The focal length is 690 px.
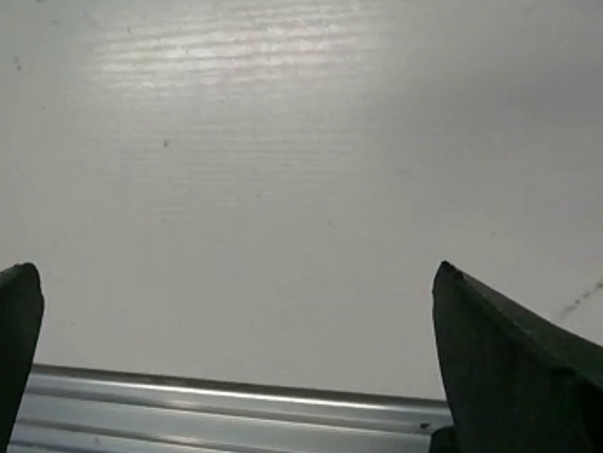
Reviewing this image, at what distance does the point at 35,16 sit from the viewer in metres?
0.27

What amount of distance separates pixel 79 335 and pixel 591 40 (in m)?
0.29

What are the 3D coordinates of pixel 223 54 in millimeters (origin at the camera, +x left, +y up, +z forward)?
(30, 66, 259)

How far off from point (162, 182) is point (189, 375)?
0.393ft

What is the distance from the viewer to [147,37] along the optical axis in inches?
10.36

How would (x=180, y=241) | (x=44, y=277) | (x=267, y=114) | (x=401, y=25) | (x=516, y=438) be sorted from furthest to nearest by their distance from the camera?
(x=44, y=277)
(x=180, y=241)
(x=267, y=114)
(x=401, y=25)
(x=516, y=438)

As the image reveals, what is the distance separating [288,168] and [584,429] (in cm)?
20.6

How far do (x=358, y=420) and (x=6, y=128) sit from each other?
8.72 inches

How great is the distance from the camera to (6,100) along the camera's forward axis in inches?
11.77

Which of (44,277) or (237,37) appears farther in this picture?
(44,277)

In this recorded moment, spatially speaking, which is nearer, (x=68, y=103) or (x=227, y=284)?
(x=68, y=103)

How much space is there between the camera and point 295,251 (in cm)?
30.1

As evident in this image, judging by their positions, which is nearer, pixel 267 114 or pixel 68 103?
pixel 267 114

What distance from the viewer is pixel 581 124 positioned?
23.7 cm

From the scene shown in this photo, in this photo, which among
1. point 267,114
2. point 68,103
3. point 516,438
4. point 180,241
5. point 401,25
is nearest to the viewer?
point 516,438

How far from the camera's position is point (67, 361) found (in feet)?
1.28

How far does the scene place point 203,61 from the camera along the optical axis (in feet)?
0.86

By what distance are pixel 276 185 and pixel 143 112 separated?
2.51 inches

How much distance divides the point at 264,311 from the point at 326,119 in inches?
4.21

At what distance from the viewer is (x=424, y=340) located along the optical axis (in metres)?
0.31

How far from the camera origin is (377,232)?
0.933 feet

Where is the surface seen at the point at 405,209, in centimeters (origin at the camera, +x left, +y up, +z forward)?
(-4.1, 0.7, 27.5)

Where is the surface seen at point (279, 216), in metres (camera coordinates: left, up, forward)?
(0.010, 0.004, 0.293)
